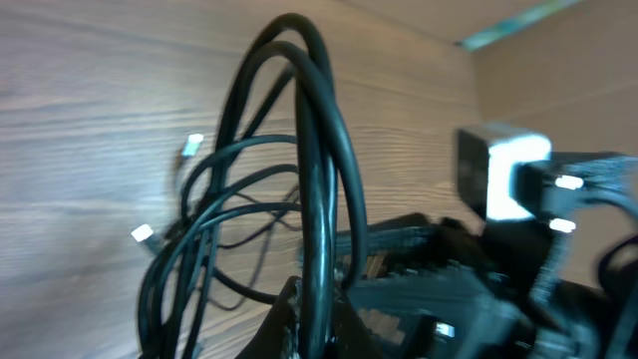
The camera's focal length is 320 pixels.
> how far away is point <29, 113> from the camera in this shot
About 34.6 cm.
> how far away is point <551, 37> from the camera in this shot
About 75.9 cm.
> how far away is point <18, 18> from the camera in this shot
About 35.2 cm.
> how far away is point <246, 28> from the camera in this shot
About 51.4 cm.
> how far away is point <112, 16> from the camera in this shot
About 40.5 cm.
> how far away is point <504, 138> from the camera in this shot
About 14.0 cm.
